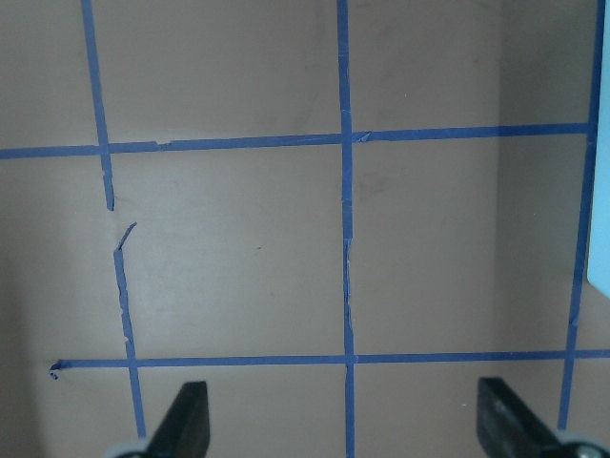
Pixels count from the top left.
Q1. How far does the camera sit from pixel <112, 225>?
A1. Approx. 47.1 centimetres

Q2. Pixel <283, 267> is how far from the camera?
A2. Approx. 47.4 centimetres

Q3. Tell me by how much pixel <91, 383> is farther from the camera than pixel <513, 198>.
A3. Approx. 6.8 centimetres

